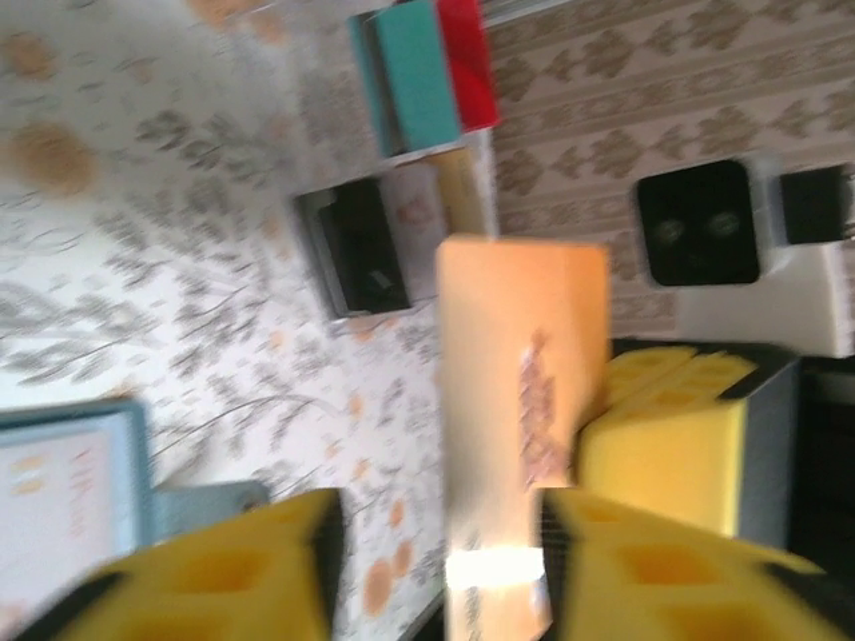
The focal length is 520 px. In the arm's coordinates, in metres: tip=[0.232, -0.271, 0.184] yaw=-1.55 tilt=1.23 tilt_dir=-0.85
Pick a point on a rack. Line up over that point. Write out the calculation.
Rack: at (416, 74)
Spot straight below the gripper: (442, 511)
Offset right in the picture ~ 0.167 m (measured parallel to the ground, though from here the point appears left of the landing spot)
Offset up in the picture ~ 0.233 m
Picture right, in the arm's axes = (cos(yaw), sin(yaw)) = (cos(-1.55), sin(-1.55)) = (0.021, -1.000)
Picture up, in the arm's axes = (-sin(yaw), cos(yaw)) = (1.000, 0.021)
Move = offset right * picture right + offset up * picture up = 0.167 * (0.021, -1.000) + 0.233 * (1.000, 0.021) = (0.237, -0.162) m
Target = tip + move = (0.232, -0.271) + (0.237, -0.162) = (0.469, -0.433) m
Length of the move = sqrt(0.237**2 + (-0.162)**2) = 0.287 m
Already lined up (within 0.02 m)? 0.287 >= 0.02, so no
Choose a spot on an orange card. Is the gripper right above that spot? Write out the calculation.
Orange card: at (521, 362)
Spot straight below the gripper: (442, 511)
Offset right in the picture ~ 0.011 m
Offset up in the picture ~ 0.028 m
Picture right, in the arm's axes = (cos(yaw), sin(yaw)) = (cos(-1.55), sin(-1.55)) = (0.021, -1.000)
Picture up, in the arm's axes = (-sin(yaw), cos(yaw)) = (1.000, 0.021)
Move = offset right * picture right + offset up * picture up = 0.011 * (0.021, -1.000) + 0.028 * (1.000, 0.021) = (0.028, -0.010) m
Target = tip + move = (0.232, -0.271) + (0.028, -0.010) = (0.260, -0.281) m
Length of the move = sqrt(0.028**2 + (-0.010)**2) = 0.030 m
Lined up (within 0.02 m)? 0.030 >= 0.02, so no
